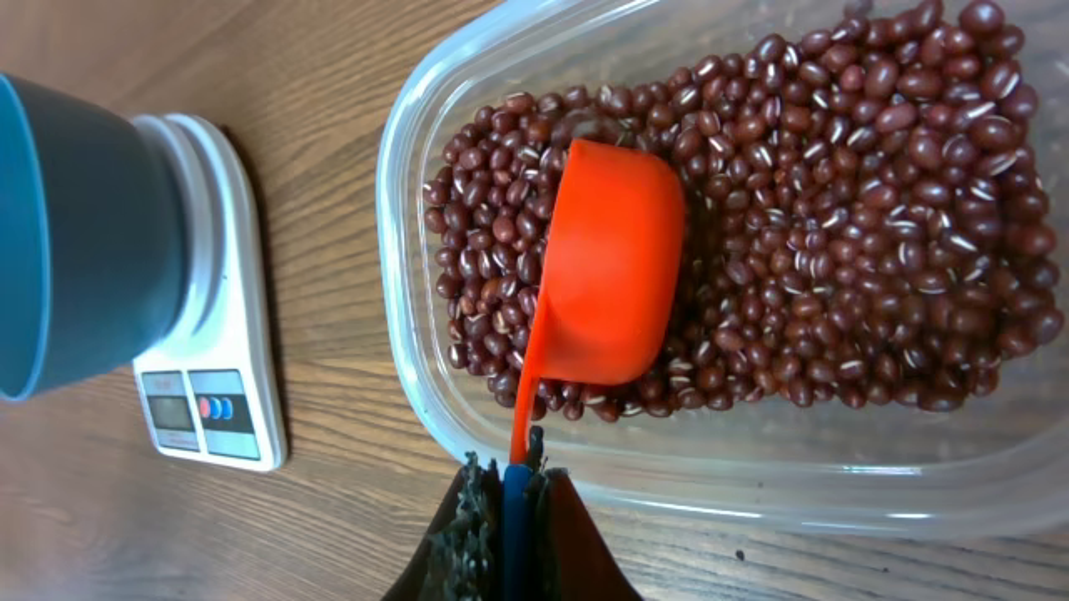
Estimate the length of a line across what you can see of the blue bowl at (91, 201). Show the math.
Physical span ~ 13.4 cm
Edges: (92, 106), (92, 374)
Span in pixels = 374 - 106 = 268 px
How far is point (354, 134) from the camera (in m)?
0.27
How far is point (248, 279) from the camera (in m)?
0.30
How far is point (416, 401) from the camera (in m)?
0.15
